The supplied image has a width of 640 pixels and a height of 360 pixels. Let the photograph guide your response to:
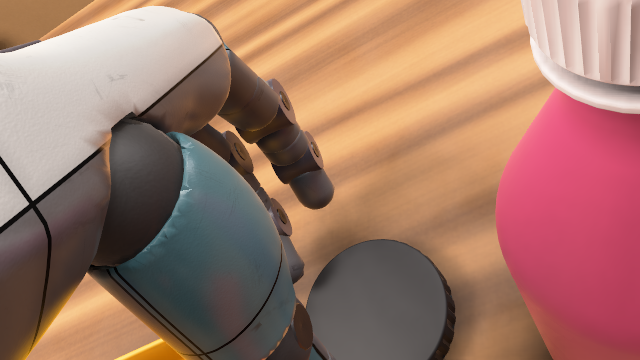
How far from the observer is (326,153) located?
0.29m

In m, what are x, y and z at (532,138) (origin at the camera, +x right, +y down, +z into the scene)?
(0.039, -0.008, 0.091)

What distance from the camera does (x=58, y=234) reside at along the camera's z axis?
0.07m

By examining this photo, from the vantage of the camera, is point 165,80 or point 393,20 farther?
point 393,20

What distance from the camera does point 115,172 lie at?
89 millimetres

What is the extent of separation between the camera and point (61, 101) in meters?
0.08

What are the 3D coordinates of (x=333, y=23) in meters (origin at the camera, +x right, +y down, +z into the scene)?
(0.009, -0.110, 0.344)

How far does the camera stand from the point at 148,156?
94 mm

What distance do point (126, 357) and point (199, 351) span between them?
154mm

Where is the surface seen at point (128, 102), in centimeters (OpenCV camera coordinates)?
(-3.8, -1.5, 9.7)

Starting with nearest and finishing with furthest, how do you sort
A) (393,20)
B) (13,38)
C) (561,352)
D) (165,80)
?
1. (165,80)
2. (561,352)
3. (393,20)
4. (13,38)

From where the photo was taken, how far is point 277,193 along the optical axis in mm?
289

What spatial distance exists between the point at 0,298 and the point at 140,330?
0.24 m

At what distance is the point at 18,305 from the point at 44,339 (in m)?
0.30

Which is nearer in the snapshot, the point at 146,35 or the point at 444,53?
the point at 146,35

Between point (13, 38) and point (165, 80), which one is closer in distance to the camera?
point (165, 80)

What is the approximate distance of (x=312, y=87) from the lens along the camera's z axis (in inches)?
12.65

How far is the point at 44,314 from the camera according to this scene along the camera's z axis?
0.08m

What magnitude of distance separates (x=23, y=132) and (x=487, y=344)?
180 millimetres

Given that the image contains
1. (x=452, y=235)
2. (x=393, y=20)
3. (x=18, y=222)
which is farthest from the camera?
(x=393, y=20)

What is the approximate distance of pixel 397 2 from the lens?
1.062 ft

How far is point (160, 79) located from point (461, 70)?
0.659 feet

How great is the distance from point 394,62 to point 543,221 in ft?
0.73
